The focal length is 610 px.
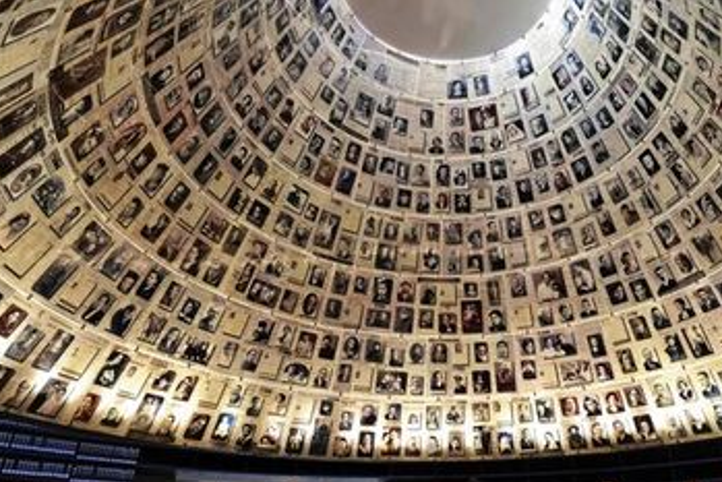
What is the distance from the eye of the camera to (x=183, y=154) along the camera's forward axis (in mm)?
15233

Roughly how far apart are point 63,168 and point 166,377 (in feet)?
18.1

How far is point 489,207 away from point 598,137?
363cm

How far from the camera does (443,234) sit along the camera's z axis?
17.7 meters

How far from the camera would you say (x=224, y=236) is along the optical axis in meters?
16.2

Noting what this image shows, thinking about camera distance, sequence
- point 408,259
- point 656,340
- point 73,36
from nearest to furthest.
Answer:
point 73,36, point 656,340, point 408,259

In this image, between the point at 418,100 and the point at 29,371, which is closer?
the point at 29,371

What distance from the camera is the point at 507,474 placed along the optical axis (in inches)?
659

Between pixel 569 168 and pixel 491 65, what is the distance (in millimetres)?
3648

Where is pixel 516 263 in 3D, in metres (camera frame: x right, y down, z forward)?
(4.52, 0.66, 17.25)

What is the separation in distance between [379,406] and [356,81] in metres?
9.13

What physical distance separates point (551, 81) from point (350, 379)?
1003cm

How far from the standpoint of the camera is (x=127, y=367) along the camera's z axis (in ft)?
50.5

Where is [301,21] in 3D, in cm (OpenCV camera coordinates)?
(-141, -550, 1584)

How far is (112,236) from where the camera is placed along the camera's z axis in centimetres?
1471

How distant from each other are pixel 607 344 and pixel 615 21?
27.8 feet

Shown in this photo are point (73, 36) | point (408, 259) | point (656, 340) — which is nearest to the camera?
point (73, 36)

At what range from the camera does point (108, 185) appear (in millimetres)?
14315

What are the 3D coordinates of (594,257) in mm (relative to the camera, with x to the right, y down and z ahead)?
(6471, 456, 16169)

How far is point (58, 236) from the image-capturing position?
45.8 feet

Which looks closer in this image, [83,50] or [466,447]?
[83,50]

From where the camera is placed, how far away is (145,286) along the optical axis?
50.6ft

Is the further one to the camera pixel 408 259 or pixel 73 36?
pixel 408 259
